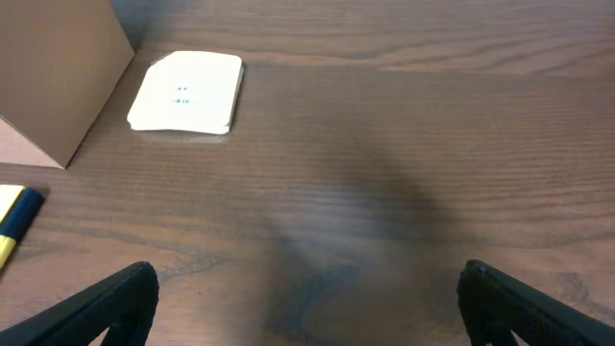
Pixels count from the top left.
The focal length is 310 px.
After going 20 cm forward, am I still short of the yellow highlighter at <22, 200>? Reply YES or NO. NO.
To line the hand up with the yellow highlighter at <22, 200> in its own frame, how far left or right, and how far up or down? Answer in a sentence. It's 18.5 cm to the left and 3.0 cm down.
